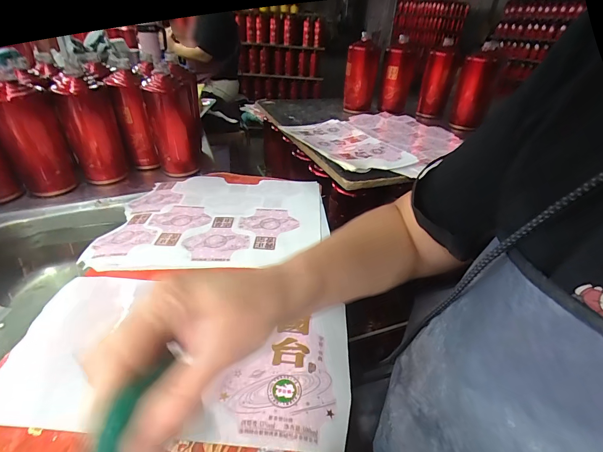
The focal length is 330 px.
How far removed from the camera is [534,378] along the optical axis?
6.11 inches

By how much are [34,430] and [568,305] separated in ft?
1.163

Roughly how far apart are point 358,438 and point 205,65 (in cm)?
120.2

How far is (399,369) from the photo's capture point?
277 mm

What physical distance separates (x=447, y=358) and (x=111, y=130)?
616 millimetres

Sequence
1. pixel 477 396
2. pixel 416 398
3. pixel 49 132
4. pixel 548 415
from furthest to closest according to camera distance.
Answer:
pixel 49 132
pixel 416 398
pixel 477 396
pixel 548 415

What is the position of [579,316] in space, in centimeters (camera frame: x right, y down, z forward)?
(12.0, 3.9, 14.3)

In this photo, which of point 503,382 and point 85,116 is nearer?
point 503,382

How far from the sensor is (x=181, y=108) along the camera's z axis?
582 millimetres

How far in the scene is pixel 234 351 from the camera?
185mm

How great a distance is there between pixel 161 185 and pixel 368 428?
471mm

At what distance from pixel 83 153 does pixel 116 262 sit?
10.52 inches

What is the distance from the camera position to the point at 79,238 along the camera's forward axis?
54.0cm

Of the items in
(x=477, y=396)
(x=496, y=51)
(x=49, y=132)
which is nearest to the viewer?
(x=477, y=396)

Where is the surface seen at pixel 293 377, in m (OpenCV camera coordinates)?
(-0.007, 0.133, 0.288)

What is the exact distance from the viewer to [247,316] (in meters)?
0.192

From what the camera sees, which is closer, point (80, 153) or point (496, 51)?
point (80, 153)

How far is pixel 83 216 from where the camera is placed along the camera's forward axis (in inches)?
20.48

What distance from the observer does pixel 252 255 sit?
17.29 inches

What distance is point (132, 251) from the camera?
1.388 ft

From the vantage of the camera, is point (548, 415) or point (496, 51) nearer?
point (548, 415)

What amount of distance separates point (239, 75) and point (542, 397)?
1.683 metres

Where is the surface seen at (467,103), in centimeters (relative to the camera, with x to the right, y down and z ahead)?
(38.7, -28.6, 76.8)
